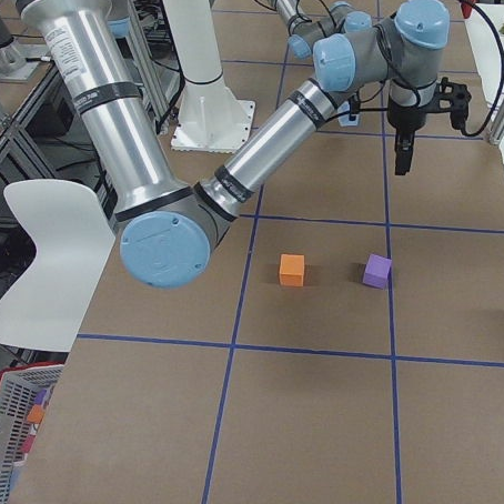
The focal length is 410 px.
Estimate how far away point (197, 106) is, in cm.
135.5
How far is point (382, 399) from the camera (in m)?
0.951
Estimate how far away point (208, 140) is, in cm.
140.4
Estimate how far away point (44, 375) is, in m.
1.658
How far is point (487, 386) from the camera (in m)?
0.966
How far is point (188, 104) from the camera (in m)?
1.406
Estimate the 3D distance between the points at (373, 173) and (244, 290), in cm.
57.6
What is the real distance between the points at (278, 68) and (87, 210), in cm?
92.2
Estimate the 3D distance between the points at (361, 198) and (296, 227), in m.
0.231
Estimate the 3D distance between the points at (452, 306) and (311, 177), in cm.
59.2
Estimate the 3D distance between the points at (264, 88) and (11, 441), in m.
1.680
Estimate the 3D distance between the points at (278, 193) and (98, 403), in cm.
73.7
